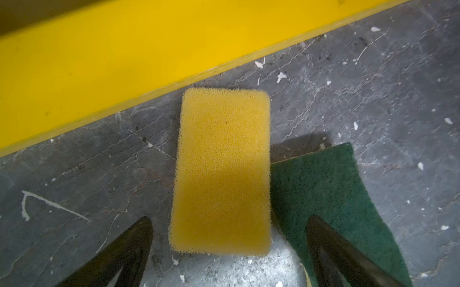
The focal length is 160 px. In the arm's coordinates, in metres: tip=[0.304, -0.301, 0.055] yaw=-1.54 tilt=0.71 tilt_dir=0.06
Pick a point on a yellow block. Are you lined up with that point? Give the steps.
Yellow block: pixel (83, 64)
Going straight down, the gripper lands at: (229, 221)
Error right in the picture ≈ -0.136 m
Error up in the picture ≈ 0.126 m
Picture right, in the arm's axes = (cos(yaw), sin(yaw)) = (cos(-1.54), sin(-1.54)) = (0.031, -1.000)
Picture up, in the arm's axes = (-sin(yaw), cos(yaw)) = (1.000, 0.031)
Move = error right × picture right + error up × picture up = -0.136 × (0.031, -1.000) + 0.126 × (1.000, 0.031) = (0.122, 0.140) m
New position = tip + move = (0.304, -0.301) + (0.122, 0.140) = (0.426, -0.161) m
Distance to move = √(0.122² + 0.140²) = 0.186 m
Lined up (within 0.02 m)? 0.186 ≥ 0.02, so no
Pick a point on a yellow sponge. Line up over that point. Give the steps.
Yellow sponge: pixel (221, 203)
Going straight down, the gripper lands at: (229, 221)
Error right in the picture ≈ -0.006 m
Error up in the picture ≈ 0.011 m
Picture right, in the arm's axes = (cos(yaw), sin(yaw)) = (cos(-1.54), sin(-1.54)) = (0.031, -1.000)
Picture up, in the arm's axes = (-sin(yaw), cos(yaw)) = (1.000, 0.031)
Move = error right × picture right + error up × picture up = -0.006 × (0.031, -1.000) + 0.011 × (1.000, 0.031) = (0.011, 0.006) m
New position = tip + move = (0.304, -0.301) + (0.011, 0.006) = (0.315, -0.295) m
Distance to move = √(0.011² + 0.006²) = 0.013 m
Lined up already (within 0.02 m)? 0.013 < 0.02, so yes
